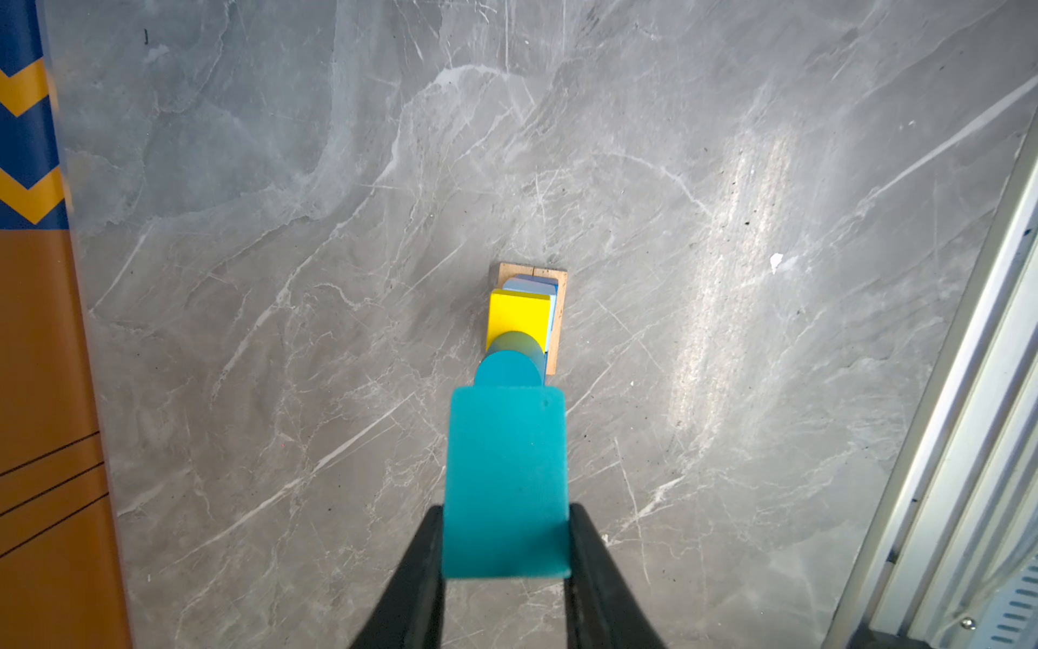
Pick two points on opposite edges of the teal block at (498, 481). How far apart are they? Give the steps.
Real span ≈ 2.9 cm
Edges: (446, 481), (567, 481)
Span in the image = 567 - 446 = 121 px
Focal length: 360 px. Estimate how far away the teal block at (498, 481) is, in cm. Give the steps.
Depth = focal length × real span / span in the image = 360 × 2.9 / 121 = 8.6 cm
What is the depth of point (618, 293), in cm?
27.4
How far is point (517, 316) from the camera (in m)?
0.180
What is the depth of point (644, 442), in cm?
29.6
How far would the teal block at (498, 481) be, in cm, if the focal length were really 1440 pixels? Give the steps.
Depth = focal length × real span / span in the image = 1440 × 2.9 / 121 = 34.5 cm
